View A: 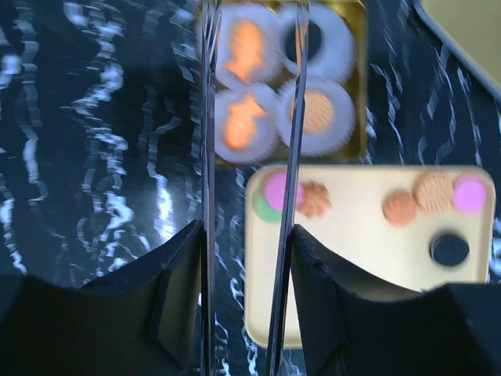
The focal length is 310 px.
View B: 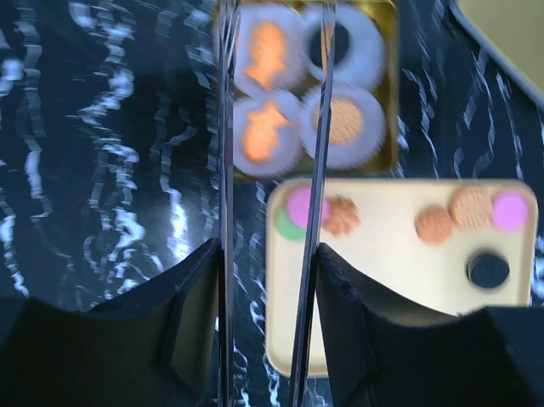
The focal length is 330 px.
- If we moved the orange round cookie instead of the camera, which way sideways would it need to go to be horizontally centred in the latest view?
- Left.
